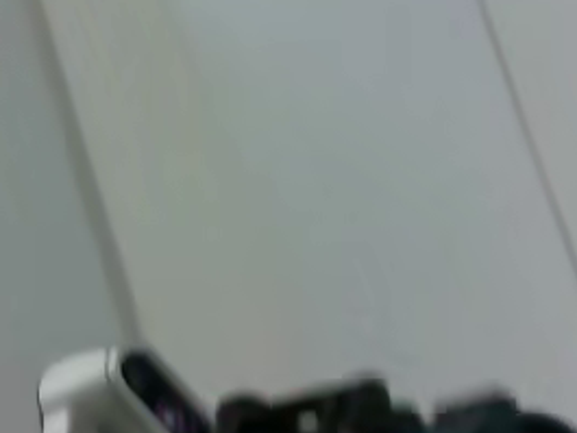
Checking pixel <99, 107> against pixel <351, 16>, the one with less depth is pixel <351, 16>.
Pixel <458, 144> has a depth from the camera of 822 mm.
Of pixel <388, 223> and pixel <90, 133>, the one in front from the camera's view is pixel <388, 223>.
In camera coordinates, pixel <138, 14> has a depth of 1305 mm.
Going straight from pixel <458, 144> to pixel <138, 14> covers 569 mm.
